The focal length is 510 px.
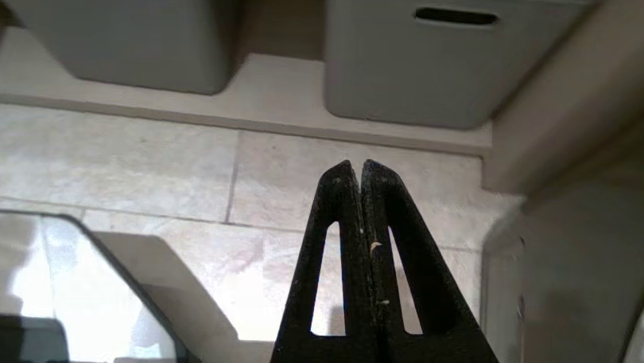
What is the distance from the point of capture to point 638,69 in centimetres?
44.9

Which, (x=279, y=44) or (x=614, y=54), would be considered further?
(x=279, y=44)

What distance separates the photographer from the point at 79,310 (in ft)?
1.416

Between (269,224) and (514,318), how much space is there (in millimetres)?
340

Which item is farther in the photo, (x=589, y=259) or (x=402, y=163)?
(x=402, y=163)

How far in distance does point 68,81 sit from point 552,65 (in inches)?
24.90

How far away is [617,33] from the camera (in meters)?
0.454

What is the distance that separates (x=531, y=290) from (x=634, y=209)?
0.619ft

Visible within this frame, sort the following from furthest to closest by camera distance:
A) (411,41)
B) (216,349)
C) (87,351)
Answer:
(216,349)
(411,41)
(87,351)

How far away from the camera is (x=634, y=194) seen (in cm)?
42.1

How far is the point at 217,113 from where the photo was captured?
28.83 inches

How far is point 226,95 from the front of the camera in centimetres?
73.8

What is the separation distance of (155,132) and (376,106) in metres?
0.324

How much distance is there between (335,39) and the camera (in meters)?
0.555

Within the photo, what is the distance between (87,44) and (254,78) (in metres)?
0.223

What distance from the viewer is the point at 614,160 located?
1.565 feet

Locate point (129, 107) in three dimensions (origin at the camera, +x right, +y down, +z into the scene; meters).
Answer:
(-0.276, -0.105, 0.729)

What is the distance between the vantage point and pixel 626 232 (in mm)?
421

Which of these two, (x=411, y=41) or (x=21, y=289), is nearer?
(x=21, y=289)

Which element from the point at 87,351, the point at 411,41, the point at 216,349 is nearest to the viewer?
the point at 87,351

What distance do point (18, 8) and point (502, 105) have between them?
0.601 meters

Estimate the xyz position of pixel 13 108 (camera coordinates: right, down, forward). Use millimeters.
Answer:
(-455, -107, 746)

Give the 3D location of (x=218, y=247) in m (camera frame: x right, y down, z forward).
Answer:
(-0.146, 0.091, 0.713)
